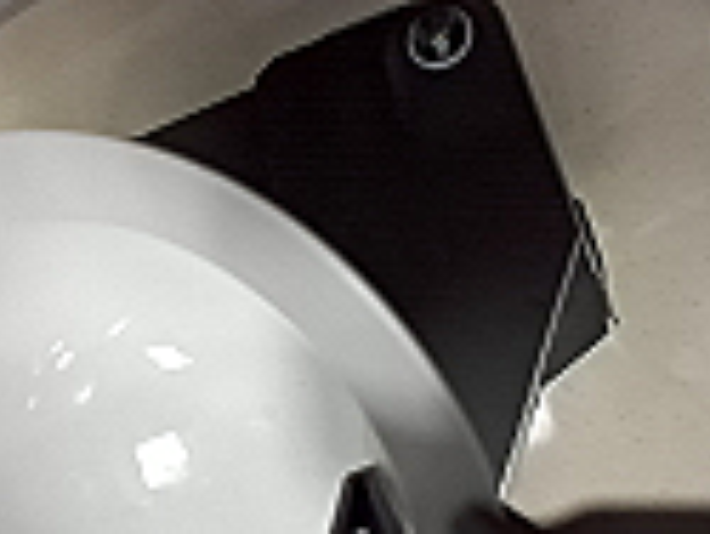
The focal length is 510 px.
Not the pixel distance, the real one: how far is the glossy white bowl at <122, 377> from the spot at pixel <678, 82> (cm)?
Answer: It's about 69.7 centimetres.
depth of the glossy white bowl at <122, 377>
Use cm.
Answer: 17.0 centimetres.
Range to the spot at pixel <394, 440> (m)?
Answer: Roughly 0.135 metres.
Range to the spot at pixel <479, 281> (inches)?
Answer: It's 15.2 inches away.
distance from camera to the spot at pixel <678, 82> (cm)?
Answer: Its depth is about 62.6 centimetres.
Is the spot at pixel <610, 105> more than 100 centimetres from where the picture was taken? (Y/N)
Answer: N
